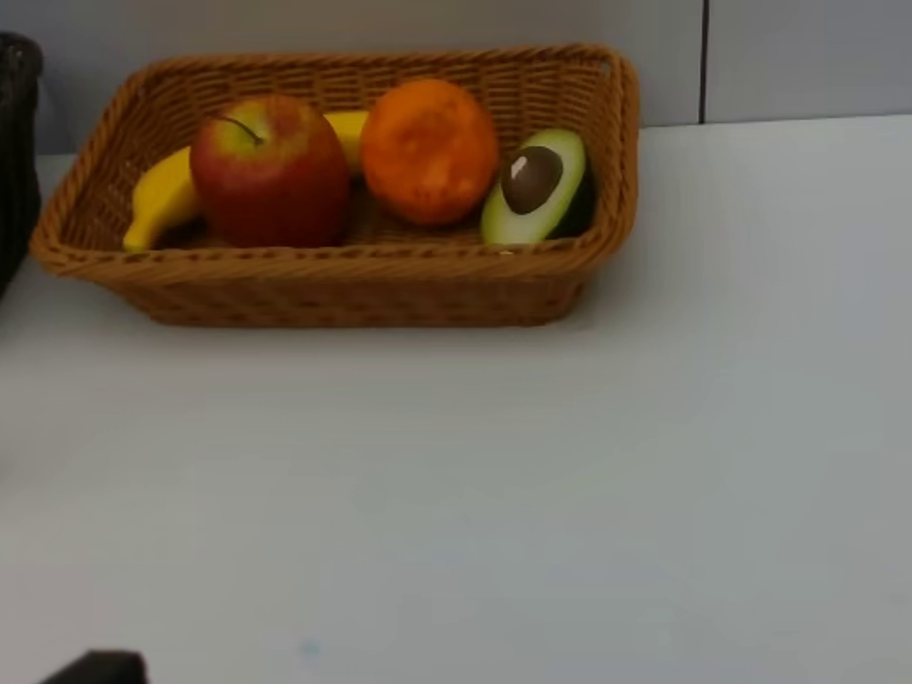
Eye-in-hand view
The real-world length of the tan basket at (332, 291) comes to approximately 29.4 cm.
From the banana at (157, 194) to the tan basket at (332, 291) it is 11.9 cm.
